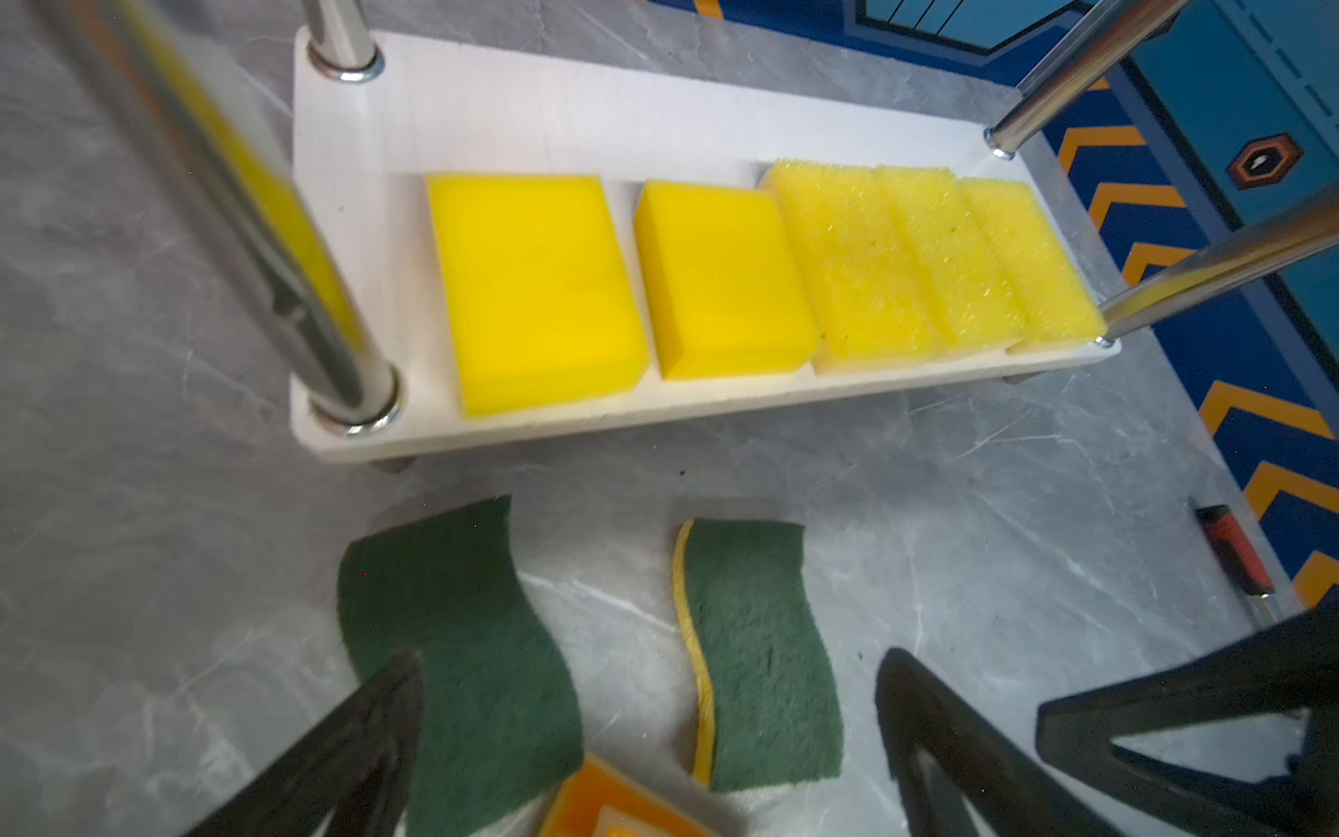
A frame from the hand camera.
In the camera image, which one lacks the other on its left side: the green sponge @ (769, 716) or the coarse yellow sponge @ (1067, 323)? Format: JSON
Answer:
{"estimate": "the green sponge"}
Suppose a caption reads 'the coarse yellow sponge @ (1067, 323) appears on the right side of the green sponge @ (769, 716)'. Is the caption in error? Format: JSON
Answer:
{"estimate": "no"}
